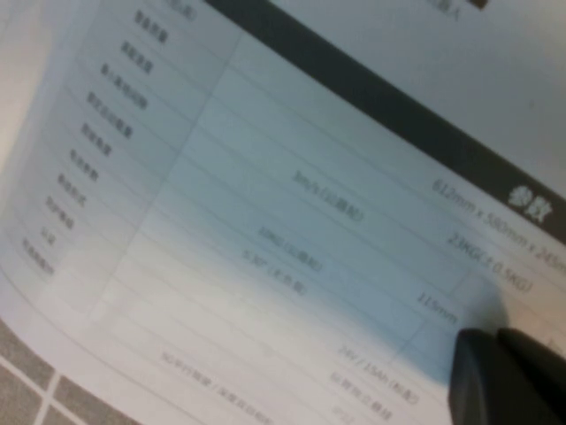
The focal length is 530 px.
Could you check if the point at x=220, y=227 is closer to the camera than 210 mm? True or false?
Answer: True.
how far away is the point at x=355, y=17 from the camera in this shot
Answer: About 119 mm.
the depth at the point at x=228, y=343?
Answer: About 143 mm.
